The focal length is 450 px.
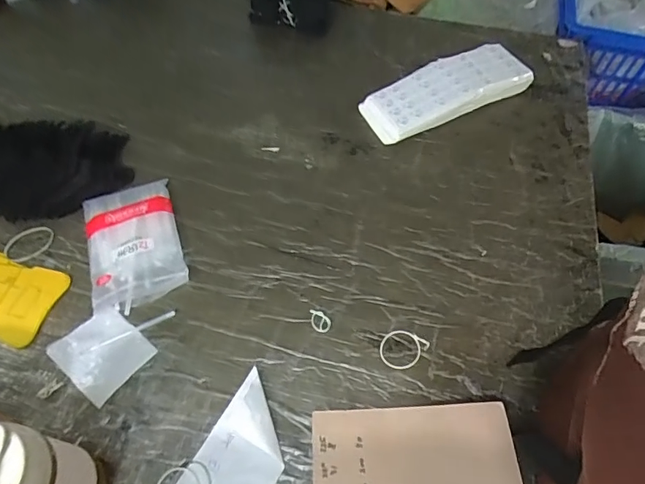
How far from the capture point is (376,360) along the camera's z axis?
0.512m

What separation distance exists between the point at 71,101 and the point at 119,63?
0.108 metres

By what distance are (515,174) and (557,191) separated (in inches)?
2.34

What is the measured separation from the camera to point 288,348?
1.711ft

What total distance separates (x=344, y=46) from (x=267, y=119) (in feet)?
0.603

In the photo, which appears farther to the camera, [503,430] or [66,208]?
[66,208]

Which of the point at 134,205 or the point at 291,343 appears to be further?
the point at 134,205

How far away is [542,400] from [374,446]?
0.186 meters

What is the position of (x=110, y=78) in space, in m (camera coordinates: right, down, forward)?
(-0.344, -0.265, 0.732)

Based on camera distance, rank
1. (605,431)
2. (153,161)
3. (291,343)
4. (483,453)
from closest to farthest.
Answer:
(605,431), (483,453), (291,343), (153,161)

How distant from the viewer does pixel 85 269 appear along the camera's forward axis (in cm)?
56.8

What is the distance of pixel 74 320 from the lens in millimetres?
544

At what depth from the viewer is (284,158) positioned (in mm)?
667

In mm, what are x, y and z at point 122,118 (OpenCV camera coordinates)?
(-307, -190, 694)

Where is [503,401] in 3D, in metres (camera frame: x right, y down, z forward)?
(0.194, 0.171, 0.485)

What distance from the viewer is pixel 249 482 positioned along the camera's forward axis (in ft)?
1.475

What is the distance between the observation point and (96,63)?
29.25 inches

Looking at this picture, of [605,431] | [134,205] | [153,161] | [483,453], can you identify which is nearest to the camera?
[605,431]

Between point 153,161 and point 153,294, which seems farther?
point 153,161

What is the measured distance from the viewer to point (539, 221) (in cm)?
60.8

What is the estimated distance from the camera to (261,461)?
1.506ft

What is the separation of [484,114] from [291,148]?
31.0 cm

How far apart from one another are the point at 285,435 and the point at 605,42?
845mm
